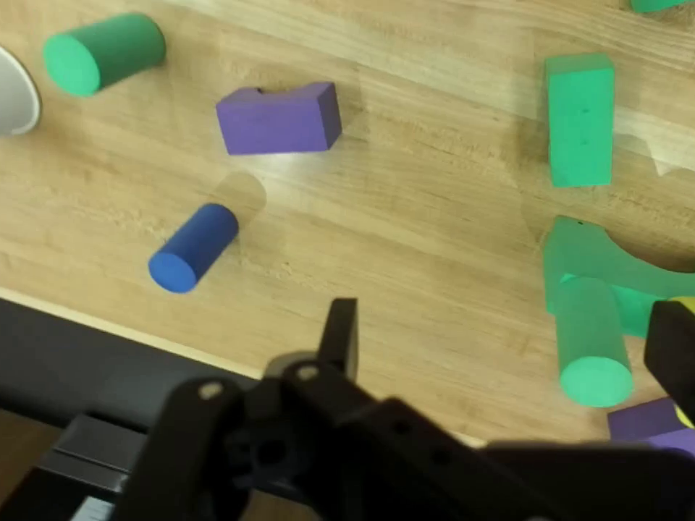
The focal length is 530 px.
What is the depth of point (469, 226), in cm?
42.3
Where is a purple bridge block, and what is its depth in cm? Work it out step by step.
Position in the image: (280, 123)
Edge pixels: (219, 124), (339, 115)
Size in the image = √((339 - 219)² + (124 - 115)²) = 120 px
Actual size ≈ 8.2 cm
Depth = focal length · actual size / size in the image = 530 · 8.2 / 120 = 36.2 cm
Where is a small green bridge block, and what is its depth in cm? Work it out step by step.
Position in the image: (580, 123)
Edge pixels: (579, 54), (579, 187)
Size in the image = 187 - 54 = 133 px
Actual size ≈ 8.1 cm
Depth = focal length · actual size / size in the image = 530 · 8.1 / 133 = 32.3 cm
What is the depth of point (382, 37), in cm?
35.1
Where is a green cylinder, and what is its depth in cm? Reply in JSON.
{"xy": [591, 343], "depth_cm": 29.0}
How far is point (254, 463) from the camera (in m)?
0.111
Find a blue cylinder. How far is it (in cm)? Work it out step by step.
Position in the image: (192, 250)
Edge pixels: (159, 285), (231, 212)
Size in the image = √((231 - 159)² + (285 - 212)²) = 103 px
Actual size ≈ 8.5 cm
Depth = focal length · actual size / size in the image = 530 · 8.5 / 103 = 43.7 cm
